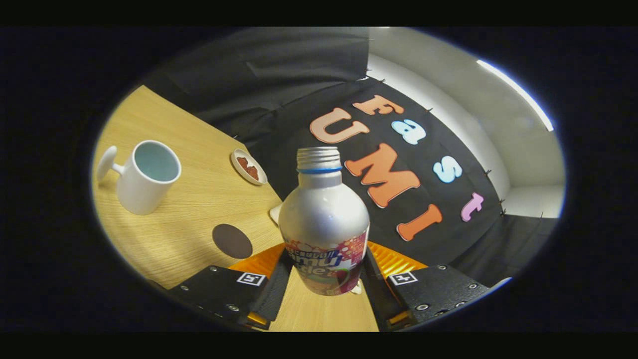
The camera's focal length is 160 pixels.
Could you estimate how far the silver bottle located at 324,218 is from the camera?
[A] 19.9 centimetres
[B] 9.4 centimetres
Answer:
[B]
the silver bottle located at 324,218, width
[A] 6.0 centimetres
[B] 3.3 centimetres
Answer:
[A]
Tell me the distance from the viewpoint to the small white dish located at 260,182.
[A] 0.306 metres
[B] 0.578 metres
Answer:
[B]
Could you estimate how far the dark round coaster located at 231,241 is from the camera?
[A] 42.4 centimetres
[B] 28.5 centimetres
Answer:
[B]
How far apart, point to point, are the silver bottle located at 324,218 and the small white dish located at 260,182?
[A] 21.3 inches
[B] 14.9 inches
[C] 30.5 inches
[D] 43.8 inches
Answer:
[A]
